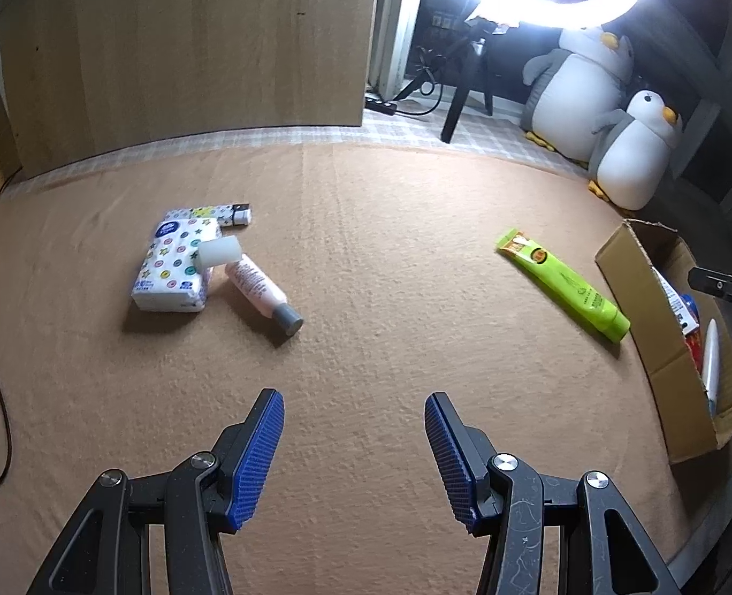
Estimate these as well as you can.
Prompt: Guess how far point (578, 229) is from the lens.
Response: 0.341m from the camera.

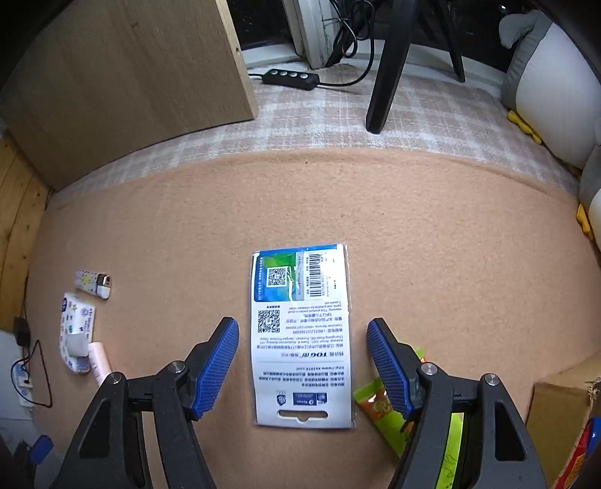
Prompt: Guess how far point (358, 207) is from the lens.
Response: 0.148m from the camera.

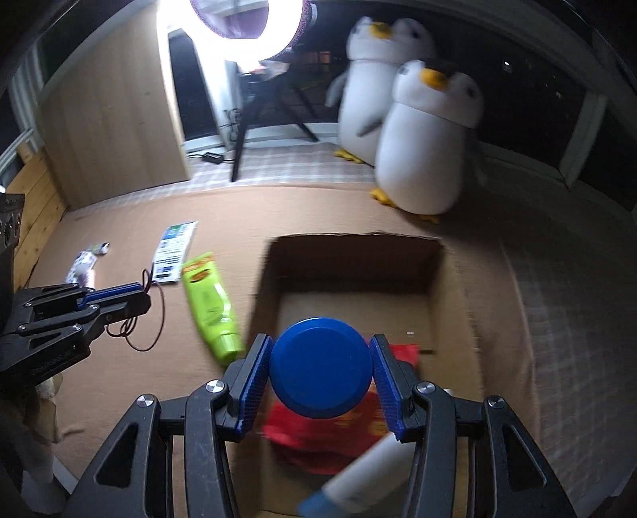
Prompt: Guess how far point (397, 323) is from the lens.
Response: 0.231m from the camera.

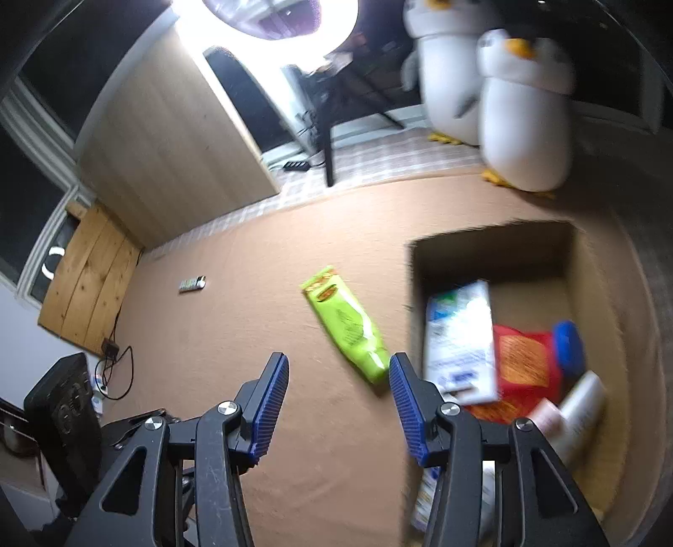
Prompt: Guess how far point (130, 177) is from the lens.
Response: 0.446m from the camera.

